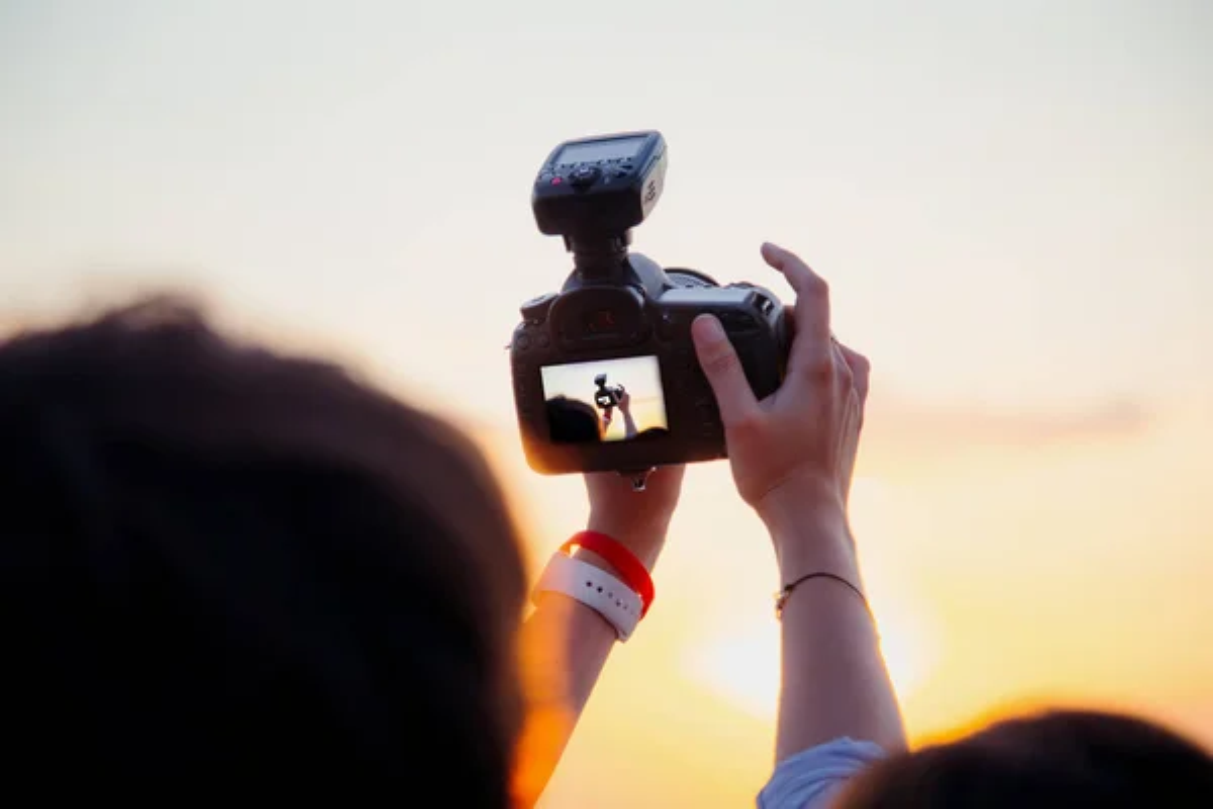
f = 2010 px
width of the dslr camera @ column 627, row 322 in scene: 151 mm
estimated depth of the dslr camera @ column 627, row 322: 1106 mm
the camera lcd screen @ column 605, row 401 size along longest axis: 66 mm
the camera lcd screen @ column 605, row 401 camera range: 1126 mm
